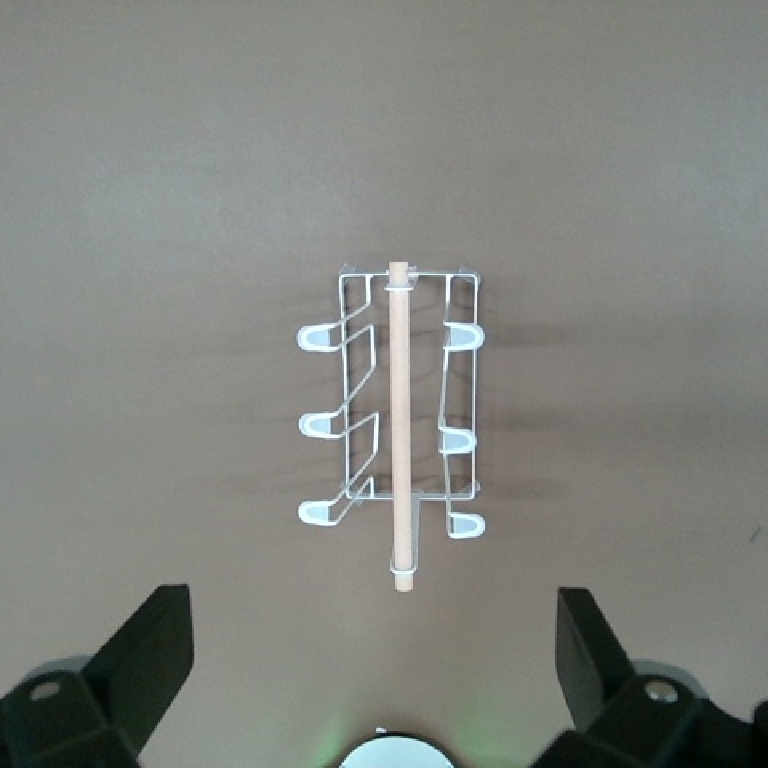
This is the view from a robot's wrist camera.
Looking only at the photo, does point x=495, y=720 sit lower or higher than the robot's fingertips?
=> Lower.
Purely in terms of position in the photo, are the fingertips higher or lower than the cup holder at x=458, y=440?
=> Lower.
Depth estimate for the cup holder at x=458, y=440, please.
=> 468 mm.
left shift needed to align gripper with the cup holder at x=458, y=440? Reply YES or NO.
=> NO.
